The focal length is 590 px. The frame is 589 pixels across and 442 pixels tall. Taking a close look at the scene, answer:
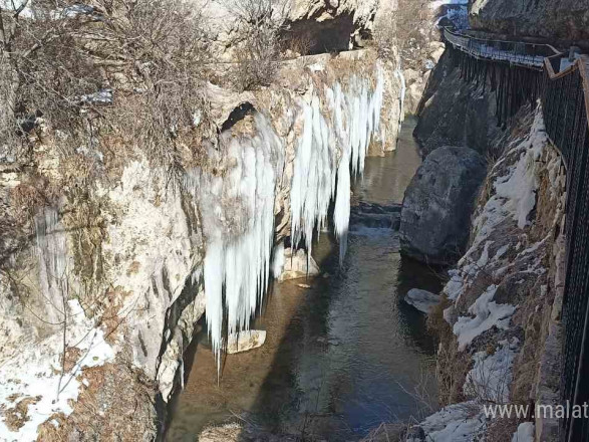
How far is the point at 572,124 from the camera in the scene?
5.89 meters

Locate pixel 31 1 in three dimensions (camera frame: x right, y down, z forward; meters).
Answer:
(-4.98, -4.16, 11.41)

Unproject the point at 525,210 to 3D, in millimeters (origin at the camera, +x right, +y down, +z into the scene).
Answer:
(3458, -158, 8818)

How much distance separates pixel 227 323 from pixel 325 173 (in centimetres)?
607

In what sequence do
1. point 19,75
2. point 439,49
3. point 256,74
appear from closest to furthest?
point 19,75 → point 256,74 → point 439,49

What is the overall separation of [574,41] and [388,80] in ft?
46.5

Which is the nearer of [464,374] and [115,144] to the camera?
[464,374]

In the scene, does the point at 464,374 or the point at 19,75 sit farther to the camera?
the point at 19,75

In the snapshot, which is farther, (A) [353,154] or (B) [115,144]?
(A) [353,154]

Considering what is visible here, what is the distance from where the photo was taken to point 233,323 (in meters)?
11.9

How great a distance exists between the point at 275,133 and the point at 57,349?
6755 millimetres

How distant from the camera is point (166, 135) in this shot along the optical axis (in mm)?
10446

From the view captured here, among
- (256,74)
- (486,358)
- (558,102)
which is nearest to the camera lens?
(486,358)

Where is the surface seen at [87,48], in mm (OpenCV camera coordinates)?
(-4034, -3362, 11728)

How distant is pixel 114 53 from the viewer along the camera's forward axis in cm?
1165

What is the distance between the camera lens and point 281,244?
1661 cm

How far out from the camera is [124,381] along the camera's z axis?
9.38m

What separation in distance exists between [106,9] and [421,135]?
88.2 ft

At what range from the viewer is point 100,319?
9632 millimetres

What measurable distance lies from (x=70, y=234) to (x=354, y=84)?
14.2 meters

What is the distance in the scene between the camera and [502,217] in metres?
9.72

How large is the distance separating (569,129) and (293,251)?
11.2m

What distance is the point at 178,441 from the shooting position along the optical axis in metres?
10.5
